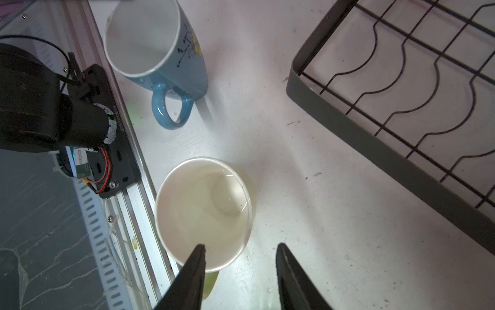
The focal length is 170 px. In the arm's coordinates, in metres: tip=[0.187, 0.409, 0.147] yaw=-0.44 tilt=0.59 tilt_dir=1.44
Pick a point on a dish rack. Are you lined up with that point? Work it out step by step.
Dish rack: at (392, 75)
Where the gripper would land: (245, 230)
Gap right in the image ≈ 0.149 m
Gap up in the image ≈ 0.136 m
Image right, in the arm's axes = (cos(yaw), sin(yaw)) = (cos(-0.44), sin(-0.44)) = (0.905, -0.426)
Image up, in the arm's axes = (-sin(yaw), cos(yaw)) = (0.426, 0.905)
Move = gap right × image right + gap up × image up = 0.149 × (0.905, -0.426) + 0.136 × (0.426, 0.905) = (0.193, 0.060) m
New position = tip + move = (0.187, 0.409) + (0.193, 0.060) = (0.380, 0.469) m
Length of the move = √(0.193² + 0.060²) = 0.202 m
Lined up (within 0.02 m)? 0.202 ≥ 0.02, so no
